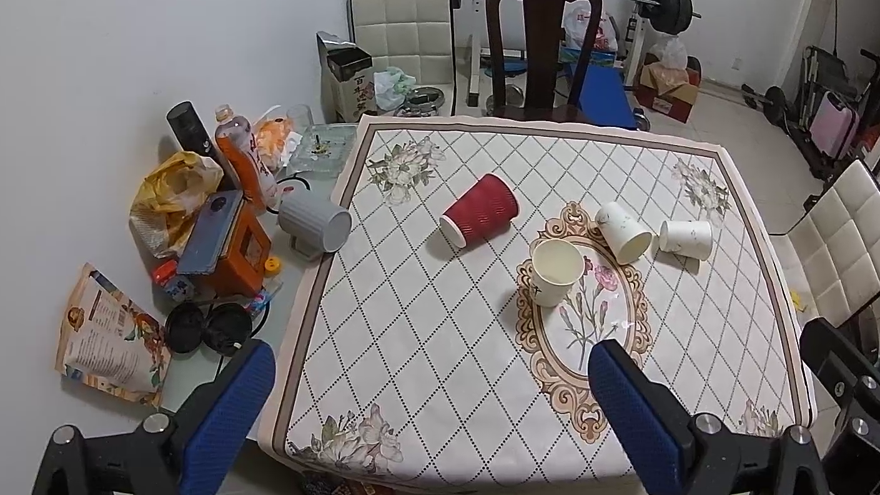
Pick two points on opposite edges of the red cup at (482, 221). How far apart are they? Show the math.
Physical size ≈ 8.6 cm
Opposite edges: (460, 197), (496, 236)
Size in the image = √((496 − 460)² + (236 − 197)²) = 53 px
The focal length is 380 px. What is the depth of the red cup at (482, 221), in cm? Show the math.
Depth = focal length × physical size / size in the image = 380 × 8.6 / 53 = 61.7 cm
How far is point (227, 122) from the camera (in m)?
0.568
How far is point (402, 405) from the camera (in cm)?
47.3
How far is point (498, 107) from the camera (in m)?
1.421
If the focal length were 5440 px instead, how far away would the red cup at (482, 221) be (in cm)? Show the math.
Depth = focal length × physical size / size in the image = 5440 × 8.6 / 53 = 882.7 cm
